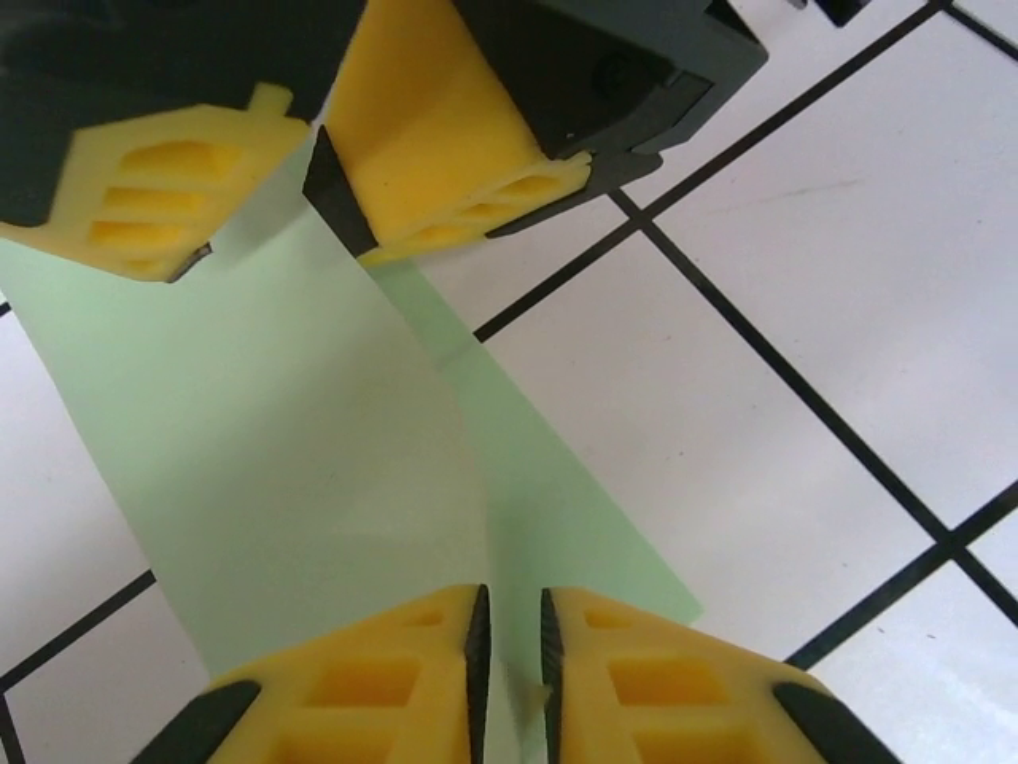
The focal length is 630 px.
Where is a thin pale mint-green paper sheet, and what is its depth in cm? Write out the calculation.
Position in the image: (306, 481)
Edge pixels: (140, 539), (485, 355)
Size in pixels = √((485 − 140)² + (539 − 355)²) = 391 px
True size ≈ 10.0 cm
Depth = focal length × true size / size in pixels = 630 × 10.0 / 391 = 16.1 cm
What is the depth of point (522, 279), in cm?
16.2
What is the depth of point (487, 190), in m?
0.10
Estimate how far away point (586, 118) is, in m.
0.08
